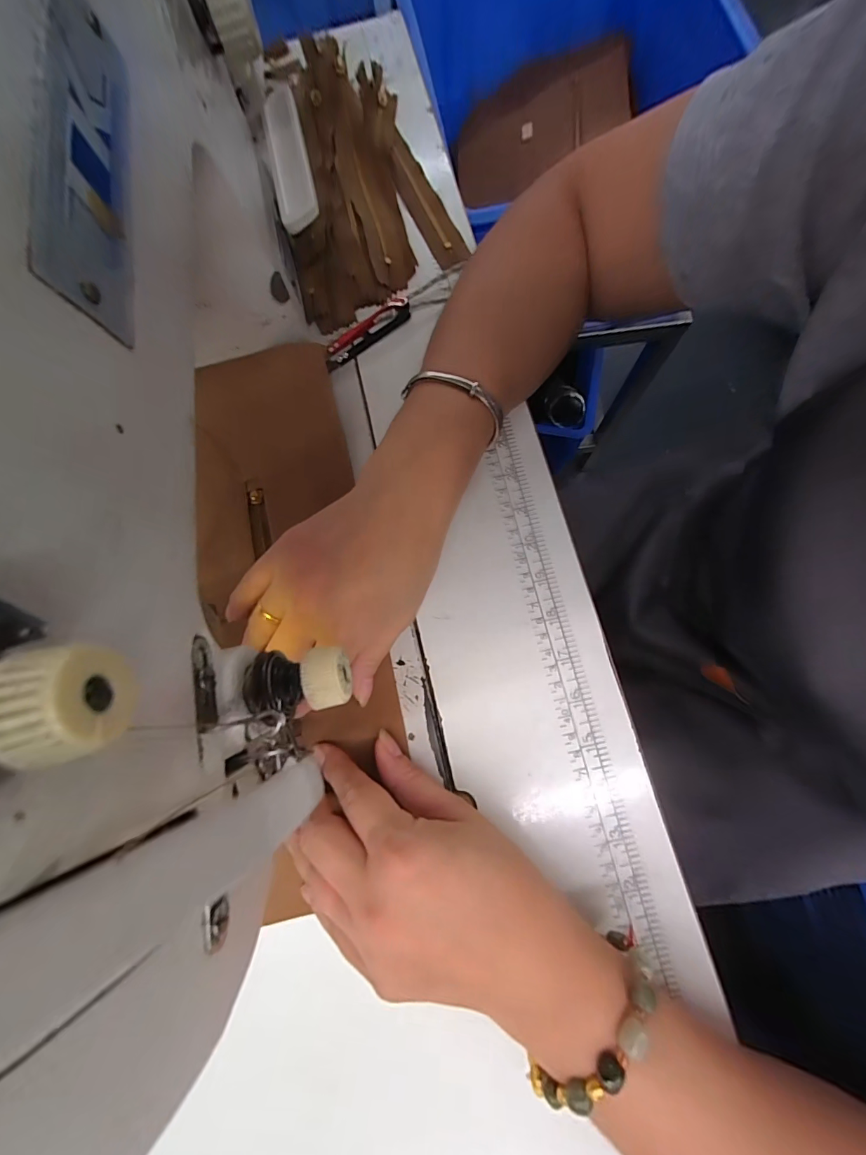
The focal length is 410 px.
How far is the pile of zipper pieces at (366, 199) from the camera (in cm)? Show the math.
Edges: (276, 48), (394, 295)
Real span ≈ 22.2 cm
Apparent span = √((394 - 276)² + (295 - 48)²) = 274 px
Distance = focal length × real span / apparent span = 410 × 22.2 / 274 = 33.2 cm
